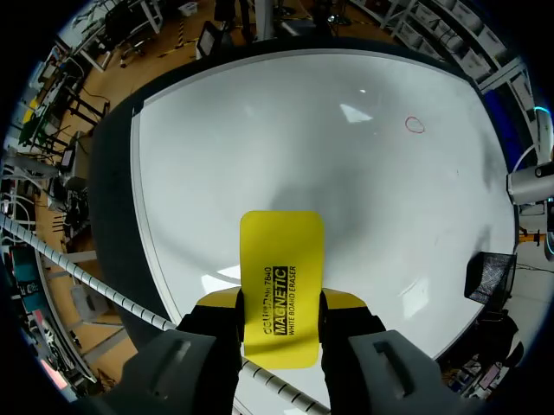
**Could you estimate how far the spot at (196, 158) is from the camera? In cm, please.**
about 17.2 centimetres

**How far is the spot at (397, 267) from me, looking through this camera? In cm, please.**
about 17.2 centimetres

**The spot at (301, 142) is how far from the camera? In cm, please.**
about 17.7 centimetres

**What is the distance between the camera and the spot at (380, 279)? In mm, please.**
about 171 millimetres

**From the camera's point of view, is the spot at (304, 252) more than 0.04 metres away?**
yes

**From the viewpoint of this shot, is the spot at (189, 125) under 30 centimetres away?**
yes

